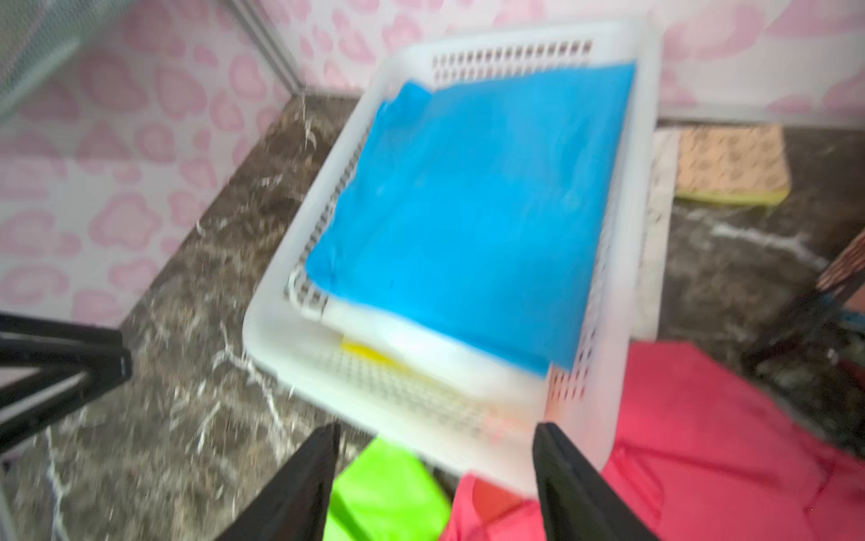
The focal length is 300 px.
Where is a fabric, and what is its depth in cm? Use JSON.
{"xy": [457, 241], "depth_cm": 22.0}
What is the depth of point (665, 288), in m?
0.26
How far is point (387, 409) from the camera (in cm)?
18.5
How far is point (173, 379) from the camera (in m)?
0.39
